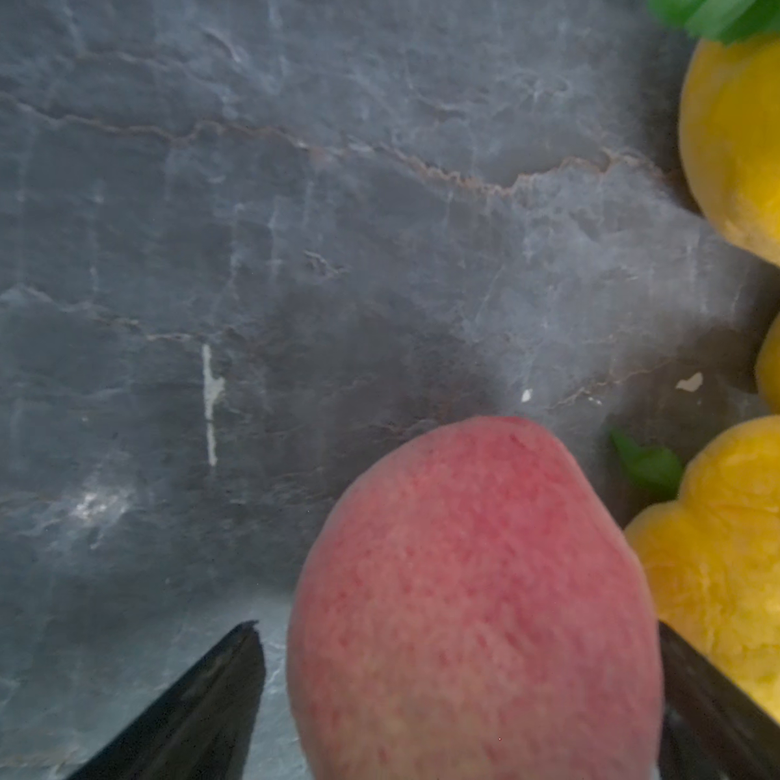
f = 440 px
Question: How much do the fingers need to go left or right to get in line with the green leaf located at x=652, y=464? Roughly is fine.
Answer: 6 cm to the right

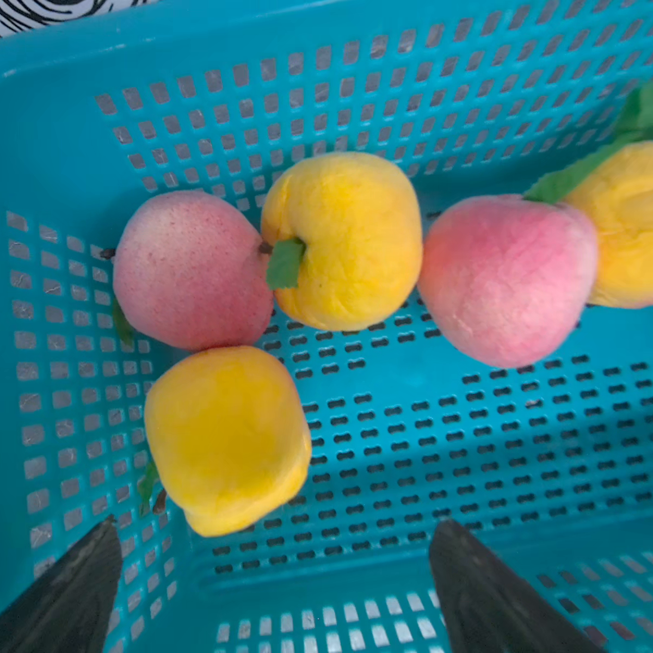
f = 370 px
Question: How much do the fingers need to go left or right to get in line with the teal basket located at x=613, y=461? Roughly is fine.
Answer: 18 cm to the right

